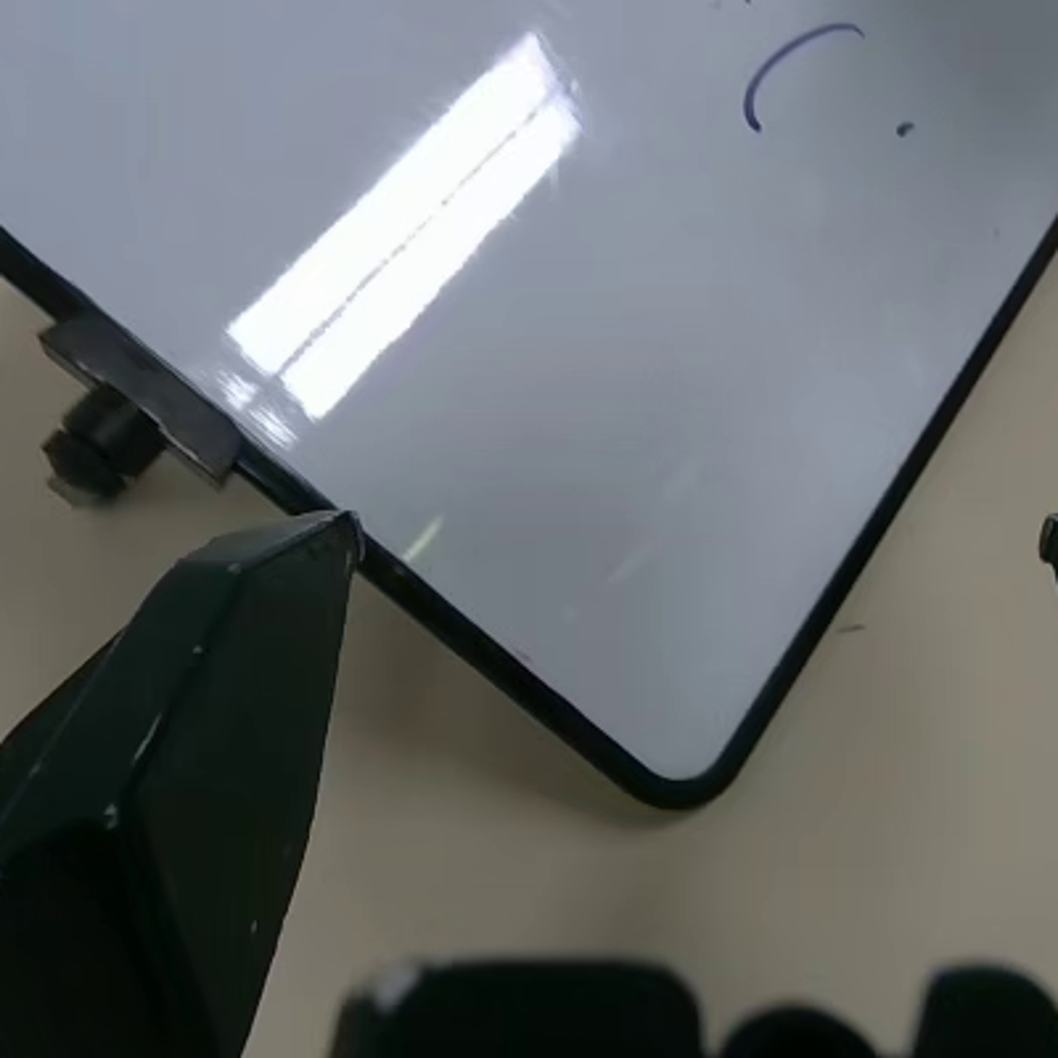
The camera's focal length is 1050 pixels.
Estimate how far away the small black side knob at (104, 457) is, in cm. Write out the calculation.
Actual size ≈ 1.1 cm
Opposite edges: (64, 417), (130, 483)
Size in pixels = sqrt((130 - 64)^2 + (483 - 417)^2) = 93 px
Depth = focal length * actual size / size in pixels = 1050 * 1.1 / 93 = 12.4 cm
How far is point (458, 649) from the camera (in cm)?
16.2
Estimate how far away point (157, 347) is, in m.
0.151
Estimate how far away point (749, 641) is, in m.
0.182
